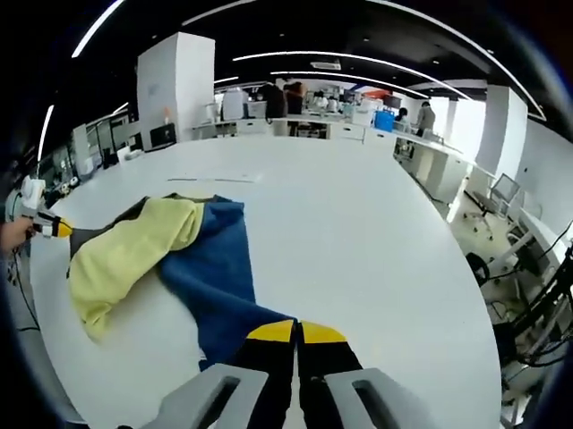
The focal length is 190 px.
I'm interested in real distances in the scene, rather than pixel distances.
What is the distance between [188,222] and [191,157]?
55.6 cm

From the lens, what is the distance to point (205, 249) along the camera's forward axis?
0.722 ft

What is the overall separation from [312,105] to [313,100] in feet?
0.49

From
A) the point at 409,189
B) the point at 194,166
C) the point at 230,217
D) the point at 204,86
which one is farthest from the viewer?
the point at 204,86

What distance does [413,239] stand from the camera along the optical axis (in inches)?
10.02

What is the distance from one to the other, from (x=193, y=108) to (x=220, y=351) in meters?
3.33

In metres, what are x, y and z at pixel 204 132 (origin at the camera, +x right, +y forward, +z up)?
(-1.398, 2.455, 1.553)

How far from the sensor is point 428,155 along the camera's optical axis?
2215mm

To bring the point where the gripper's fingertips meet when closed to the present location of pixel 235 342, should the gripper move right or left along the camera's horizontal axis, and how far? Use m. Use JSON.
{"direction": "left", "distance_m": 0.057}

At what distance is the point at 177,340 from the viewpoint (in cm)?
13.5

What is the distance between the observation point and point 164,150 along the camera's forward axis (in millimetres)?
846

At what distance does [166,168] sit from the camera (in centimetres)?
55.4

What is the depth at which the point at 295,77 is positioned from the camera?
4.37 m

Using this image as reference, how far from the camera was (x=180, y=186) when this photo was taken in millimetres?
420

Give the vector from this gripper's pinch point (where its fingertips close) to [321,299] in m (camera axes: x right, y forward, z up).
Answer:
(0.017, 0.049, -0.013)

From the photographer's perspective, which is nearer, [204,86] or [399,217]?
[399,217]

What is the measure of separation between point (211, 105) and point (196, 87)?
0.71 meters

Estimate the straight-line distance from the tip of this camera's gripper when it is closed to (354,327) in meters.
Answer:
0.06

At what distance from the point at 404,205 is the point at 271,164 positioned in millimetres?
370

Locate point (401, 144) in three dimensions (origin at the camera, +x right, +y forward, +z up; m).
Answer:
(2.282, 3.220, 1.833)

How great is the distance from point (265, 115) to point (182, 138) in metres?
1.34

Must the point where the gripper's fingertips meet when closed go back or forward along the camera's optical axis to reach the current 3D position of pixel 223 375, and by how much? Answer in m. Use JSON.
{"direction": "back", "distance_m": 0.076}

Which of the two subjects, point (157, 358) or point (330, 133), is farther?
point (330, 133)

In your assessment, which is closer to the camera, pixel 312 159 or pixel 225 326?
pixel 225 326

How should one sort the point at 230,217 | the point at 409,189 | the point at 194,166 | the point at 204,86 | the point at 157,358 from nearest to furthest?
the point at 157,358 → the point at 230,217 → the point at 409,189 → the point at 194,166 → the point at 204,86

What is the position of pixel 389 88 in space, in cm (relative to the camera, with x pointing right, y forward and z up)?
(297.6, 401.7, 442.2)

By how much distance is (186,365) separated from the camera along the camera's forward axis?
118mm
